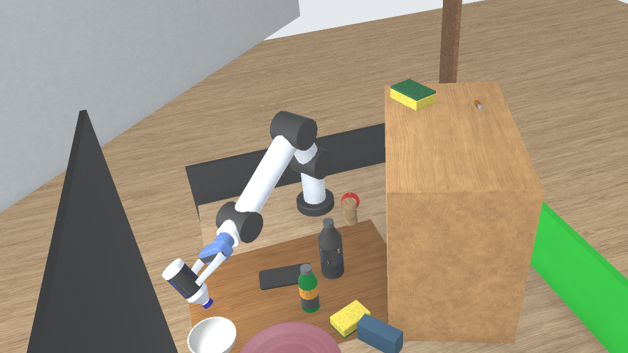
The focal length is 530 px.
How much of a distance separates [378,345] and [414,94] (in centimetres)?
63.9

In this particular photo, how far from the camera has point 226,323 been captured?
4.524 feet

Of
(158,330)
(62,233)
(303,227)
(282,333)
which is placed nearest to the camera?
(62,233)

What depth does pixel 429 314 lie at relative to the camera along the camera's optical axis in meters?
1.266

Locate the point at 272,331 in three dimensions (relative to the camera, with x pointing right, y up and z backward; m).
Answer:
(-0.109, -0.404, -1.368)

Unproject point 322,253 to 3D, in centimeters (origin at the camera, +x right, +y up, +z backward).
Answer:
(2.3, -21.9, -148.4)

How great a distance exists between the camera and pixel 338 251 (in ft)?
4.828

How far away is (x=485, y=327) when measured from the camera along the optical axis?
1272 mm

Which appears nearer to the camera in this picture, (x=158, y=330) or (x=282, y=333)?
(x=282, y=333)

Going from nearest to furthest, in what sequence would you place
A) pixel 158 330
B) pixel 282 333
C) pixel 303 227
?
pixel 282 333, pixel 303 227, pixel 158 330

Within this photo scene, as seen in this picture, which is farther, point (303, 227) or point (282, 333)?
point (303, 227)

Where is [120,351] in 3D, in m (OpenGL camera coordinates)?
(-0.498, -0.451, -1.355)

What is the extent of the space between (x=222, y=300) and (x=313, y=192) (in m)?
0.465

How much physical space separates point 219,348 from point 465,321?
622 millimetres

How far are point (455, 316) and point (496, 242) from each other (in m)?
0.250

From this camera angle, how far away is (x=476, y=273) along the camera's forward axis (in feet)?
3.847

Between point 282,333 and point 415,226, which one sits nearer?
point 415,226

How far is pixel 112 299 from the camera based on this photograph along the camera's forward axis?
1.391 m

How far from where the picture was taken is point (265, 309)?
1.453 meters

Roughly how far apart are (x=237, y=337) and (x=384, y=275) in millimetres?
448

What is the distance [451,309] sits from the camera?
1.247 meters

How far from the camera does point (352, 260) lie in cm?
158.2

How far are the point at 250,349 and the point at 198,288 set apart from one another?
220 mm
